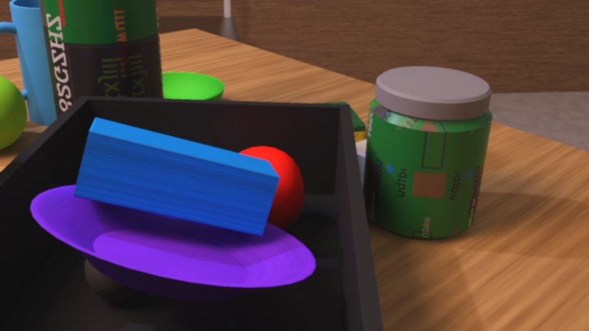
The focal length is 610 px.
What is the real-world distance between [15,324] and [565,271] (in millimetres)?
334

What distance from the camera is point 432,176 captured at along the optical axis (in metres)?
0.40

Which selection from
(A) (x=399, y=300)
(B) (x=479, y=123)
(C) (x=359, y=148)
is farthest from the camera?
(C) (x=359, y=148)

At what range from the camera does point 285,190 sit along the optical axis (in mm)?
390

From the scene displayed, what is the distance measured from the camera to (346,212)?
0.34 m

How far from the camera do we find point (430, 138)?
0.39m

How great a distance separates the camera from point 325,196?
0.47 meters

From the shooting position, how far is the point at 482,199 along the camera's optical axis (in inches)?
18.98

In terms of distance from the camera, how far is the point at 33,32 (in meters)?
0.56

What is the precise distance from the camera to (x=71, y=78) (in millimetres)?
464

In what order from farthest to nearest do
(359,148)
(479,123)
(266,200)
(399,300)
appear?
(359,148) > (479,123) > (399,300) > (266,200)

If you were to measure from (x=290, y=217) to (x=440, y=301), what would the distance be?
0.11m

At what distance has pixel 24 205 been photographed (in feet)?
1.16

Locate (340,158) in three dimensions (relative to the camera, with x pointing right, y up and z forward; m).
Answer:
(0.031, 0.005, 0.412)

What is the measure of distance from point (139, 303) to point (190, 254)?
5.2 centimetres

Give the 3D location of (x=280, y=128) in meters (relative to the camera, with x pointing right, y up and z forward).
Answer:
(-0.010, 0.028, 0.455)

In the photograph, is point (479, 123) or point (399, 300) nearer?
point (399, 300)

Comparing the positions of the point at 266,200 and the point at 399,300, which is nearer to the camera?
the point at 266,200

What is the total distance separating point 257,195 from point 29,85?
350 millimetres

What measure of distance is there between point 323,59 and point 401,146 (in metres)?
2.59

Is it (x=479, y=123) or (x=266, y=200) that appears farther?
(x=479, y=123)

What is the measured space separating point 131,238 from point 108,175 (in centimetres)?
3.7

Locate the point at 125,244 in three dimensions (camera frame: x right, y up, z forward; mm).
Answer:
(-87, -41, 317)
